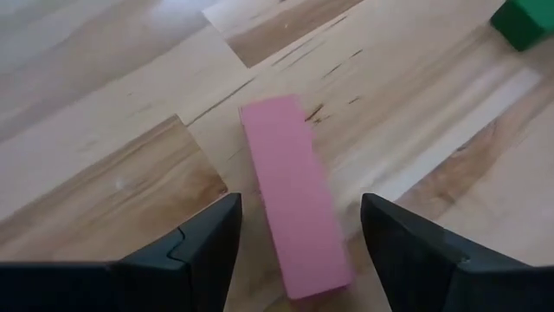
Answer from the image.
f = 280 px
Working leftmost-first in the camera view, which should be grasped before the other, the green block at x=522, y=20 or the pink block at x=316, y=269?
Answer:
the pink block
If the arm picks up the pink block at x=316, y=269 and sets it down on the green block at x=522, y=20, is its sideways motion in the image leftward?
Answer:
no
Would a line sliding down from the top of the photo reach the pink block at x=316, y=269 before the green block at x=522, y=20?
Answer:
no
